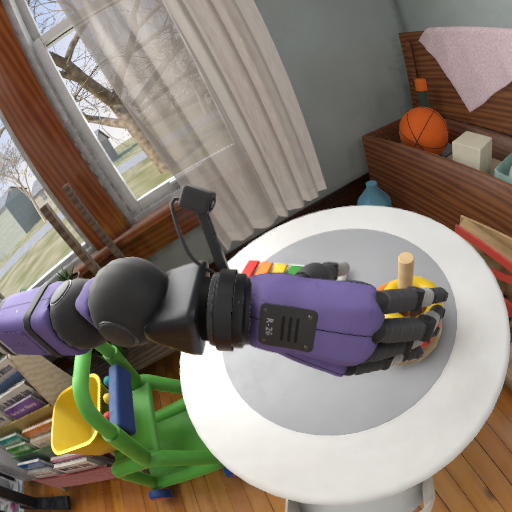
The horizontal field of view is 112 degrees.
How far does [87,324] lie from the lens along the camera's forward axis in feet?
0.658

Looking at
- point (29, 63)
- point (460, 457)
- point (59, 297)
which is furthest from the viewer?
point (29, 63)

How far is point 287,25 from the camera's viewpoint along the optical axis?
0.702 m

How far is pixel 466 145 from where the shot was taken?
594 millimetres

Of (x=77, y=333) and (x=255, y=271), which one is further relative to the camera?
(x=255, y=271)

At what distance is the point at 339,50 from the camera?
808 millimetres

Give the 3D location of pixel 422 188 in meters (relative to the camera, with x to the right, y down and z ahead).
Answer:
(0.626, -0.254, 0.829)

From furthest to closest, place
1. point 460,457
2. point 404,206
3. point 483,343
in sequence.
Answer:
point 404,206 → point 460,457 → point 483,343

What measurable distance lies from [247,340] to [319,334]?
0.053 metres

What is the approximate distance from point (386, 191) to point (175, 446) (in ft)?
4.273

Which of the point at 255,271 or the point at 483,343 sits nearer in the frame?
the point at 483,343

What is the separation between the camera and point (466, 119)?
761 millimetres

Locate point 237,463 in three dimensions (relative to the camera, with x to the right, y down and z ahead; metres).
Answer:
(-0.025, 0.277, 0.274)

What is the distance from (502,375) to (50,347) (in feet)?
1.786

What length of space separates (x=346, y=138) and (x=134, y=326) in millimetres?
1141

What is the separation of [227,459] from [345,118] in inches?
47.03

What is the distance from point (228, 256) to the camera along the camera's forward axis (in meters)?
1.113

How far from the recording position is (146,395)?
0.605m

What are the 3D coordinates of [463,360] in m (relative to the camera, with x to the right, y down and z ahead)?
(0.274, 0.138, 0.251)

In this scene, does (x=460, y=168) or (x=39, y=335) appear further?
(x=460, y=168)

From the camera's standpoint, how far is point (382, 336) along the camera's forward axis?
0.521 feet

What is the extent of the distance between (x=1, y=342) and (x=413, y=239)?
69.0 centimetres

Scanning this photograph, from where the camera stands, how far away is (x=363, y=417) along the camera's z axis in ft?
0.866
